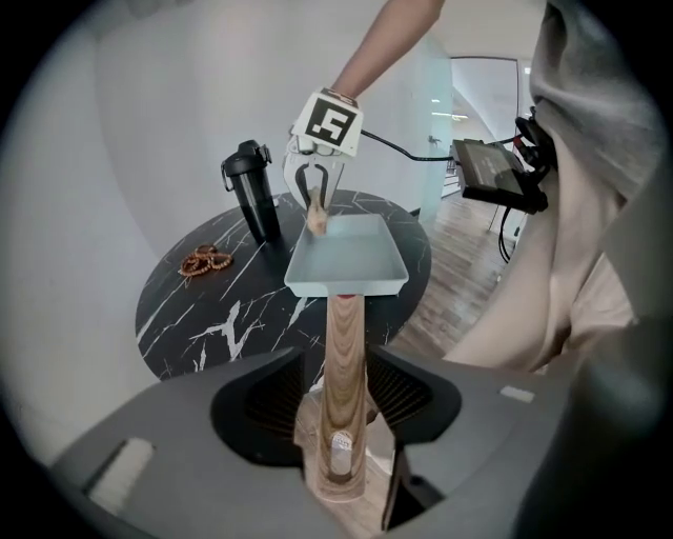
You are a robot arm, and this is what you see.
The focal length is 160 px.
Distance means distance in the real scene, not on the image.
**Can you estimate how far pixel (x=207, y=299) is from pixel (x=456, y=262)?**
1691 mm

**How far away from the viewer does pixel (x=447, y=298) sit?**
1001 mm

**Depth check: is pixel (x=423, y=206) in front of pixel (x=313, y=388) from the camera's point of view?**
no

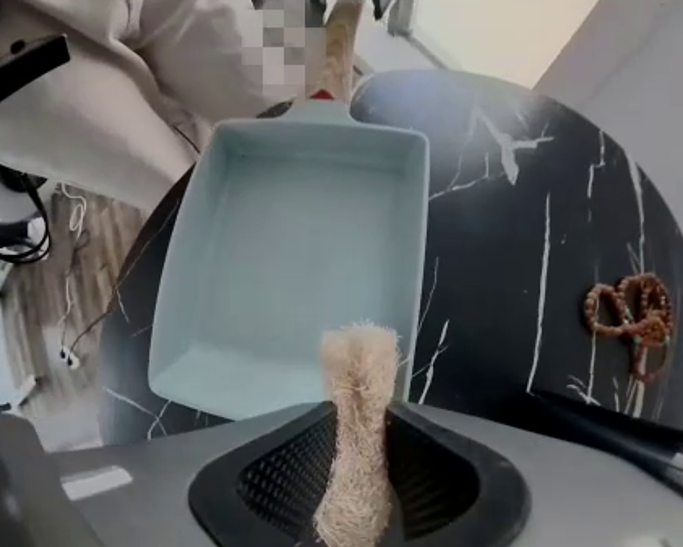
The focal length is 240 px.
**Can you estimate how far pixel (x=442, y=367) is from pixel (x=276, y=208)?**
184 mm

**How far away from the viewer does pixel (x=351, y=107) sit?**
218 mm

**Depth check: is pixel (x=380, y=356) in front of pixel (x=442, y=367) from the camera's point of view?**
yes

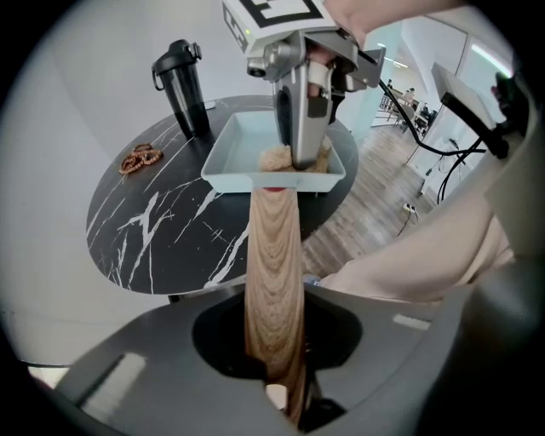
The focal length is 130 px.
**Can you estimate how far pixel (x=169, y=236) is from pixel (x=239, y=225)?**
91 mm

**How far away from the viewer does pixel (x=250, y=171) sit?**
180 mm

